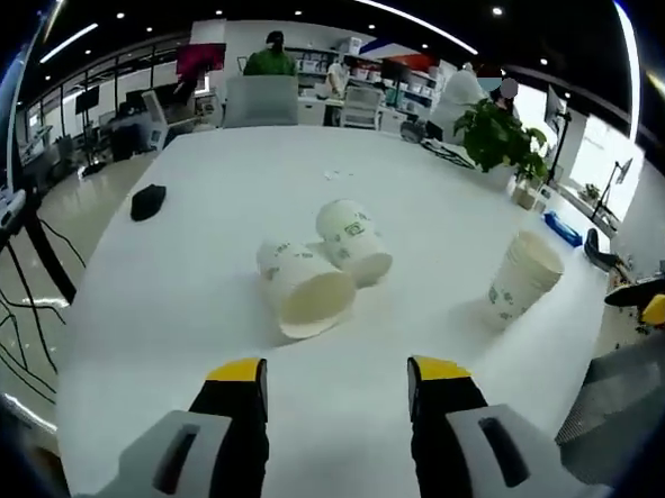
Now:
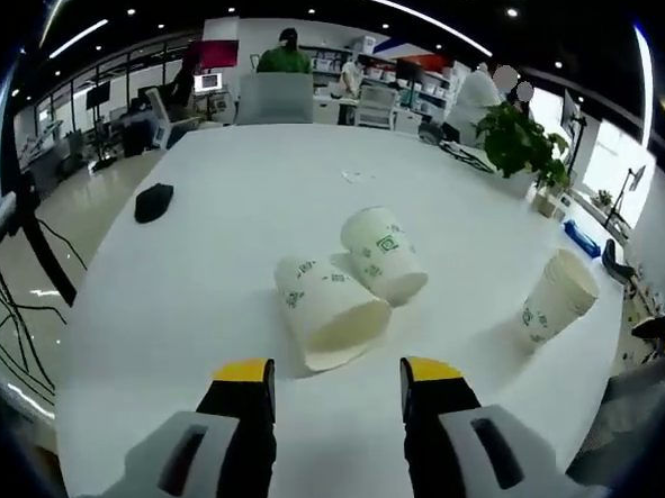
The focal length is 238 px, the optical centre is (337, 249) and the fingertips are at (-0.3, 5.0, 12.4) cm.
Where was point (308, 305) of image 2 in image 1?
[283, 279]
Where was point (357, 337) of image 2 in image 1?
[328, 310]
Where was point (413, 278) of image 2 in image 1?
[378, 258]
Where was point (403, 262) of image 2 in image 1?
[369, 245]
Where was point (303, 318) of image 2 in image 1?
[279, 291]
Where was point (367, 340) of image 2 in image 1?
[337, 312]
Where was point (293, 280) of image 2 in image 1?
[271, 258]
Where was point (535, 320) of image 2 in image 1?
[500, 298]
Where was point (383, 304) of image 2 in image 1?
[346, 275]
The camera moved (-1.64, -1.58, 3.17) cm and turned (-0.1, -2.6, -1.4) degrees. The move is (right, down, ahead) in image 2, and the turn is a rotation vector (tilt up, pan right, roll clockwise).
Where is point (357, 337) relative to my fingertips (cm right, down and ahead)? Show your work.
In image 1: (328, 310)
Lens distortion: too large to triangulate
Depth by eye ≈ 17.3 cm
Right of the camera ≈ 1.5 cm
Down from the camera ≈ 6.8 cm
From the fingertips = (right, down, depth) − fingertips = (1.5, 6.8, 17.3) − (-0.3, 5.0, 12.4) = (1.8, 1.8, 4.9) cm
Would the fingertips close on that exact spot? no
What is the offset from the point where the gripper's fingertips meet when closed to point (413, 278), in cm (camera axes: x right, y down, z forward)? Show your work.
In image 1: (378, 258)
Lens distortion: too large to triangulate
Depth by eye ≈ 20.8 cm
Right of the camera ≈ 6.9 cm
Down from the camera ≈ 2.6 cm
From the fingertips = (right, down, depth) − fingertips = (6.9, 2.6, 20.8) − (-0.3, 5.0, 12.4) = (7.2, -2.4, 8.4) cm
Would the fingertips close on that exact spot? no
